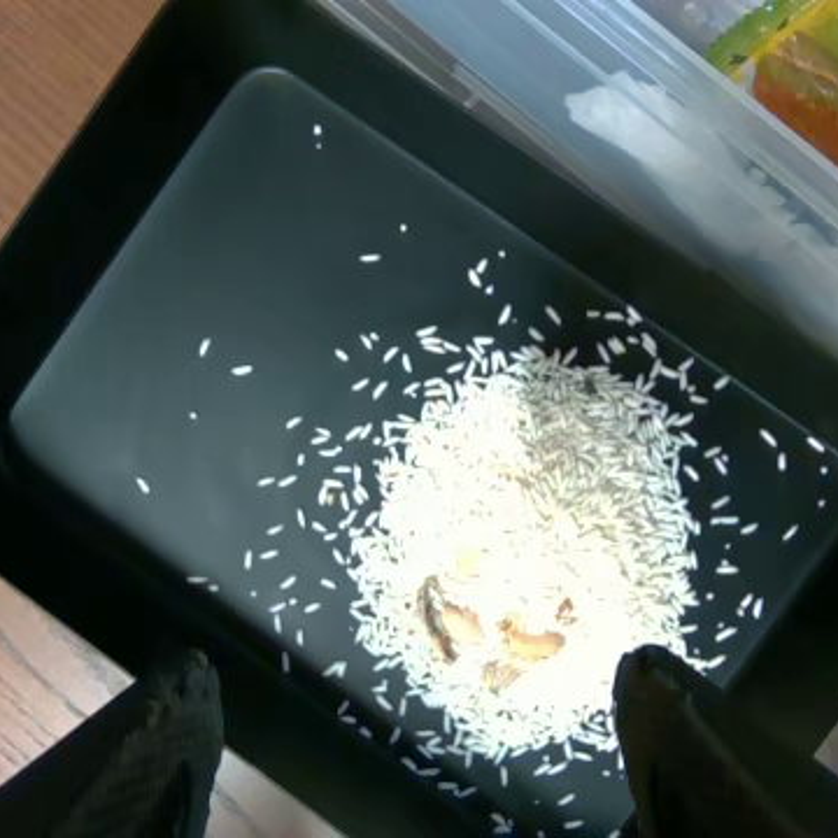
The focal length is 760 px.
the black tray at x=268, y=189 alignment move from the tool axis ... left: 1.9 inches, then up: 1.2 inches
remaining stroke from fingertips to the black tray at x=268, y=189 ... 7.5 inches
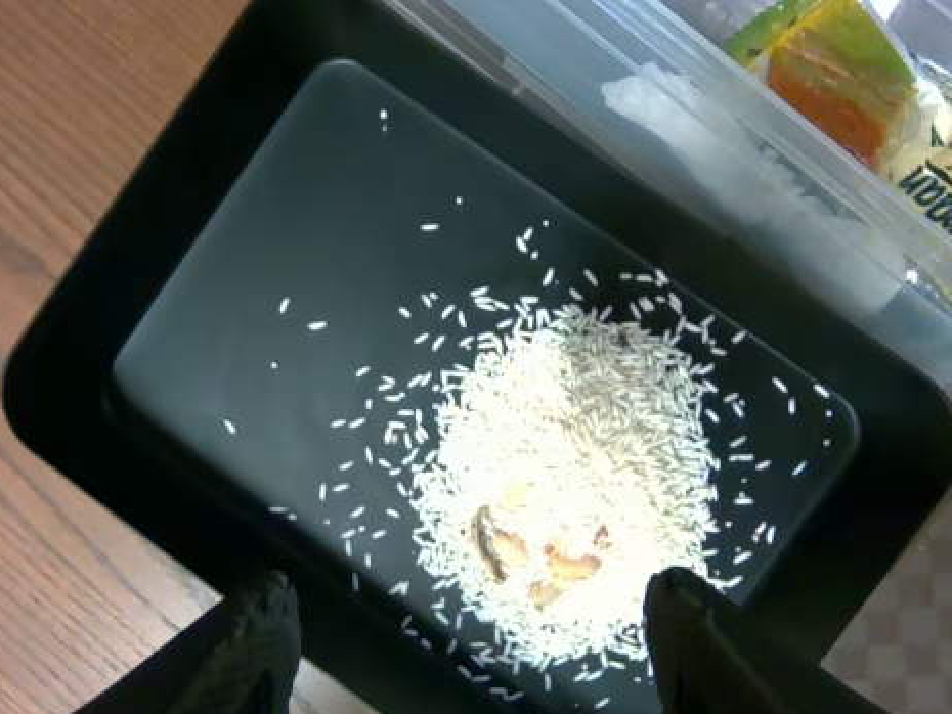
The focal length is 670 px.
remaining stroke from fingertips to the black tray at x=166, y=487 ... 5.3 inches
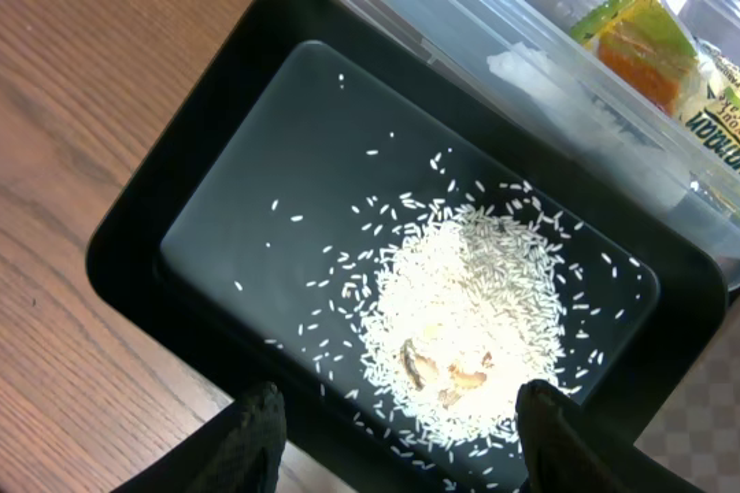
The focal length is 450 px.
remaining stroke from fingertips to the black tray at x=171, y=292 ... 5.9 inches
